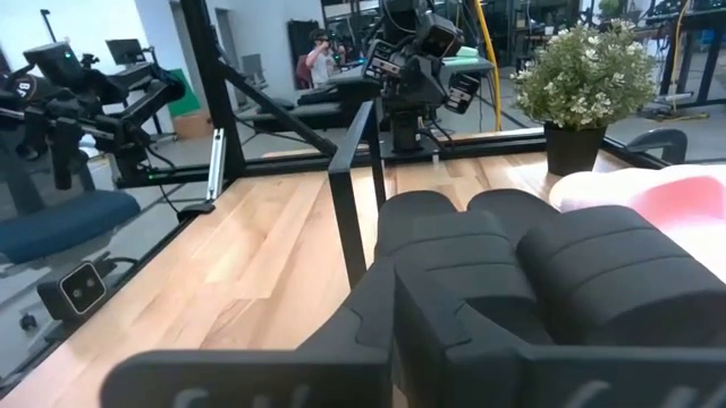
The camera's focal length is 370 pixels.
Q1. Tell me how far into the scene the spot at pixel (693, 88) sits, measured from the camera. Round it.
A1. 372 cm

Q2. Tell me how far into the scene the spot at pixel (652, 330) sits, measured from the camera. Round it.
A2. 19 cm

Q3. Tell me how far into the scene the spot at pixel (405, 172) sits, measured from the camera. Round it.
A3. 70 cm

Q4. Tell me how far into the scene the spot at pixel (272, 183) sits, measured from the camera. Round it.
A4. 73 cm

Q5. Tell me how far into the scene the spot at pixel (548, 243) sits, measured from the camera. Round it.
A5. 23 cm

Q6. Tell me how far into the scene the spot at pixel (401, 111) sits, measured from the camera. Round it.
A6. 71 cm

